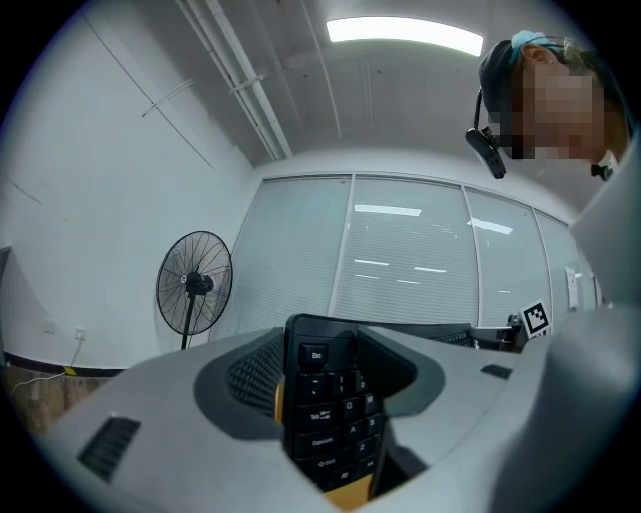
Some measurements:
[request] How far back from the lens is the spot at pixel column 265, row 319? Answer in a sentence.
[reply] It's 1081 mm away.
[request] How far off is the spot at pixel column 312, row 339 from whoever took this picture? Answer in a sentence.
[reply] The spot at pixel column 312, row 339 sits about 88 mm away.
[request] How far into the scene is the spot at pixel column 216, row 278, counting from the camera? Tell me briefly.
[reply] Looks like 1053 mm.
